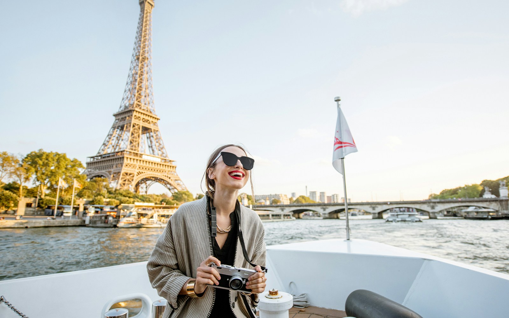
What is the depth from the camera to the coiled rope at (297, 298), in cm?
274.4
